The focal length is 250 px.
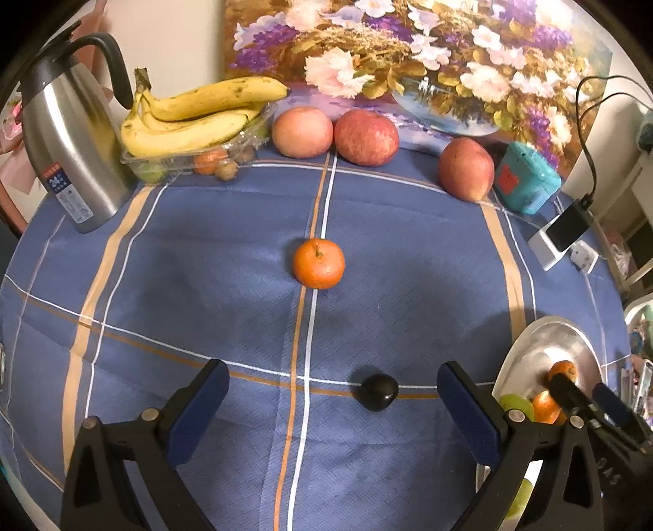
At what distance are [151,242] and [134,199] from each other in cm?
9.5

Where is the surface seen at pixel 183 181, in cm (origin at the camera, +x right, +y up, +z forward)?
(-17.6, 12.7, 24.3)

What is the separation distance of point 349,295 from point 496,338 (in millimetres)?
143

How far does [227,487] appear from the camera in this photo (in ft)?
0.406

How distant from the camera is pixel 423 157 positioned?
303 millimetres

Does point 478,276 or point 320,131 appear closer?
point 478,276

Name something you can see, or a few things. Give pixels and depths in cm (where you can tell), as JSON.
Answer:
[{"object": "orange mandarin", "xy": [318, 264], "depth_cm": 17.8}, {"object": "small dark plum", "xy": [378, 391], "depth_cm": 14.9}, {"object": "steel kettle", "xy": [69, 135]}]

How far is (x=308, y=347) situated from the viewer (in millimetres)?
178

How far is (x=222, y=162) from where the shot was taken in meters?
0.228

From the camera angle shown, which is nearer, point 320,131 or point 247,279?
point 247,279

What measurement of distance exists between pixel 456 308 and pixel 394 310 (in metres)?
0.059

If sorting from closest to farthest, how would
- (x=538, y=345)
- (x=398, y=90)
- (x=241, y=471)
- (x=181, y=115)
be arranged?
(x=241, y=471)
(x=538, y=345)
(x=181, y=115)
(x=398, y=90)

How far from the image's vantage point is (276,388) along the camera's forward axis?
162 millimetres

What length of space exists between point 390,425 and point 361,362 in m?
0.052

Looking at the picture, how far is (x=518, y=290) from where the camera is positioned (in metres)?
0.211

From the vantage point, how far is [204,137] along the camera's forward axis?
20.0cm

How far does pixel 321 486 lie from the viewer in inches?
5.23

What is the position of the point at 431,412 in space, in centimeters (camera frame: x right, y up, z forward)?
(7.6, -9.4, 16.1)
